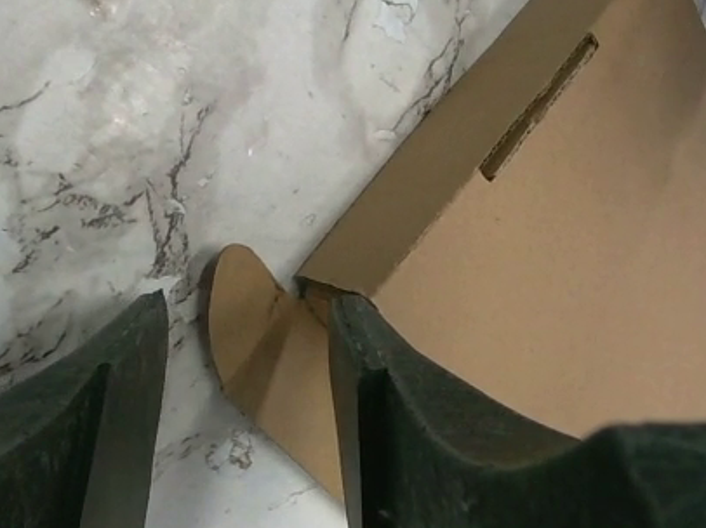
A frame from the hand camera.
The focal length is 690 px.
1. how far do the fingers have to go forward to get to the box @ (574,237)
2.0 cm.
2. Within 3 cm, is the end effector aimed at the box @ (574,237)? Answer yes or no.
No.
